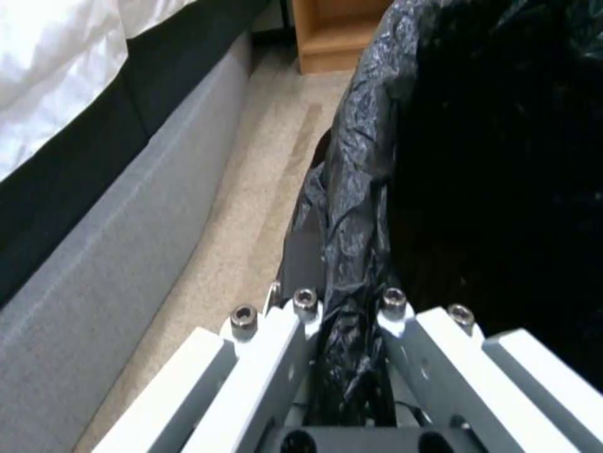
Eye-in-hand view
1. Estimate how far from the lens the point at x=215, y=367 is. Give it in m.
Approximately 0.076 m.
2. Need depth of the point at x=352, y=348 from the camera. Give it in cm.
Depth: 9.4 cm.
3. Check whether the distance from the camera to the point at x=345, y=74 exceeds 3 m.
Nope.
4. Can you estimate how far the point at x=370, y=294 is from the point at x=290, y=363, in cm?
I'd say 3.3 cm.
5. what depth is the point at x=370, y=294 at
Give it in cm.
That's 9.9 cm.
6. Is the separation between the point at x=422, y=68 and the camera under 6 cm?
Nope.
